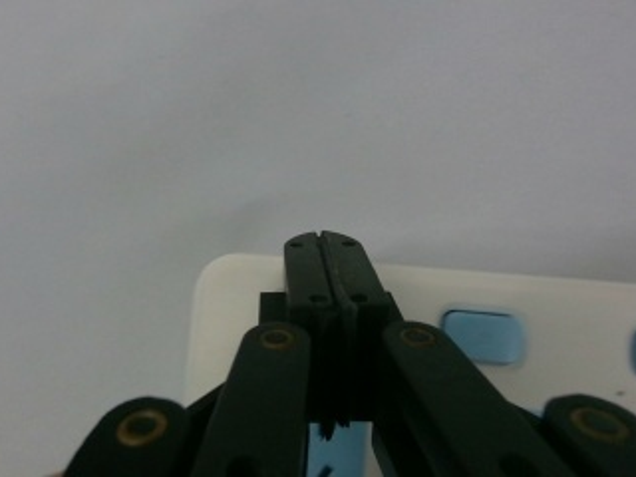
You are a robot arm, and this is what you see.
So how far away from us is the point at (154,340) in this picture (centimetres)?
approximately 14.8 centimetres

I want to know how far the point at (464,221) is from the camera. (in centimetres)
approximately 14.1 centimetres

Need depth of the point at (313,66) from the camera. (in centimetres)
approximately 15.3 centimetres

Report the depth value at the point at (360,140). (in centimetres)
approximately 14.8 centimetres

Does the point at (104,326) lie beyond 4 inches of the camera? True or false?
true

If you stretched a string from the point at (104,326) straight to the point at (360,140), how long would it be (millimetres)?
approximately 112 millimetres

